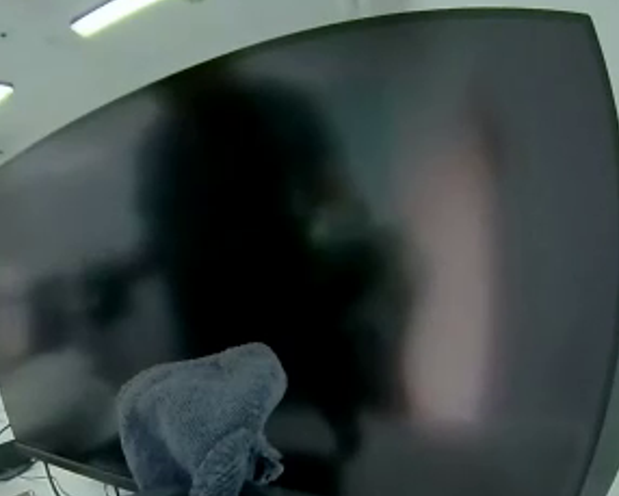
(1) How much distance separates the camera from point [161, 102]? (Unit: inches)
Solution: Seen from the camera, point [161, 102] lies at a depth of 8 in.
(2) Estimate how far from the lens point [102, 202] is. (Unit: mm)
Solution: Along the camera's viewing axis, point [102, 202] is 216 mm out.
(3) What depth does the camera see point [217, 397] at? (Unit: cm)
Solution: From the lens, point [217, 397] is about 10 cm away.
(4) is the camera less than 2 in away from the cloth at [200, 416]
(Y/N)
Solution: N
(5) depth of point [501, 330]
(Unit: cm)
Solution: The estimated depth of point [501, 330] from the camera is 18 cm.
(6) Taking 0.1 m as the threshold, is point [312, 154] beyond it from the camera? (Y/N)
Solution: Y
